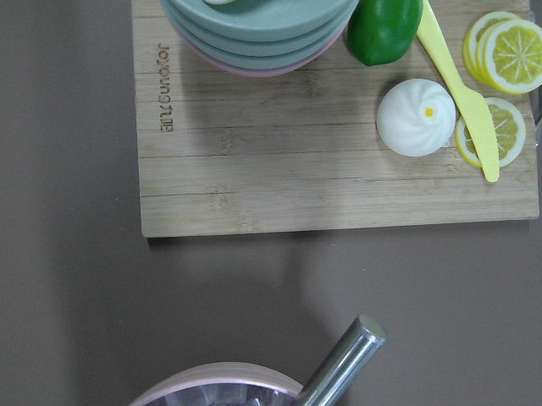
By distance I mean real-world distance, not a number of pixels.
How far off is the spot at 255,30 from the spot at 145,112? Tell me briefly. Somewhere around 0.144 metres.
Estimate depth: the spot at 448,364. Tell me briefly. That's 0.339 metres.
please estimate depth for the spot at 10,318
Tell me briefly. Somewhere near 0.326 metres.
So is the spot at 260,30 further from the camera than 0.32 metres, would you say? No.
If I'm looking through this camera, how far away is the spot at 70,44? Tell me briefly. Estimated at 0.326 metres.
